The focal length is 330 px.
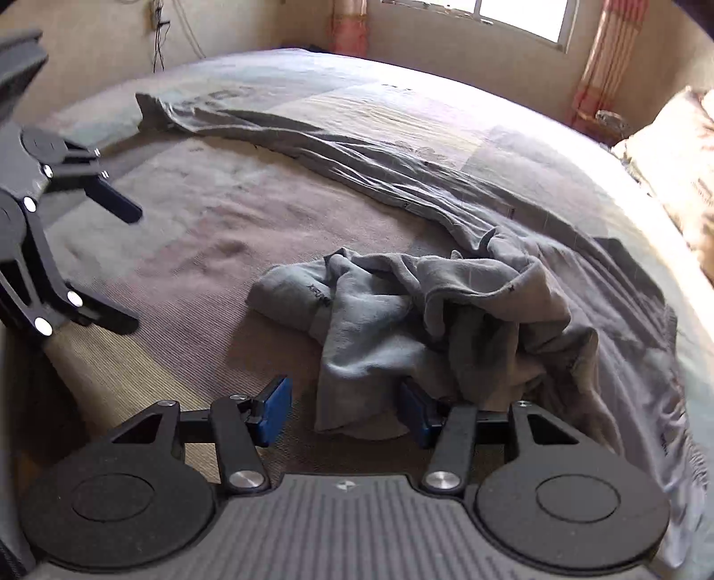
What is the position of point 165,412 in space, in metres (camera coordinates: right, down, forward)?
(-0.048, 0.028, 0.076)

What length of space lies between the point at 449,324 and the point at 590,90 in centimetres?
245.5

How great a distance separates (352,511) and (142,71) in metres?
2.13

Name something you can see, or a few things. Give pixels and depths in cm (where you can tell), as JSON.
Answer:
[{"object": "bed", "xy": [187, 232], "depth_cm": 26.1}, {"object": "sweatshirt", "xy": [401, 312], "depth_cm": 15.7}, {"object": "window", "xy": [517, 16]}]

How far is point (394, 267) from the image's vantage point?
0.18m

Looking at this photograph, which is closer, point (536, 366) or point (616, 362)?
point (536, 366)

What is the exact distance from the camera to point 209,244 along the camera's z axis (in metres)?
0.25

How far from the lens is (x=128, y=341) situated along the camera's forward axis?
0.613 feet

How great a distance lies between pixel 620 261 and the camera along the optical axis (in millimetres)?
290

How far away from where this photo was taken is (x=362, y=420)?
13.9 centimetres

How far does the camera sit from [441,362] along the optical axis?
14.0 centimetres

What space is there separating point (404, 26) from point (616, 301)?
261.6cm

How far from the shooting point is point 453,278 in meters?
0.14

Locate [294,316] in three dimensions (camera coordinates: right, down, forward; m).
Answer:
(-0.030, 0.006, 0.195)

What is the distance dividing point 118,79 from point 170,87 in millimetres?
1074

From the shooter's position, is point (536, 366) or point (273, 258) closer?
point (536, 366)

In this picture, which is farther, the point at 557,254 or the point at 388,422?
the point at 557,254

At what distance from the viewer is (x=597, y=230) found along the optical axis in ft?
1.20
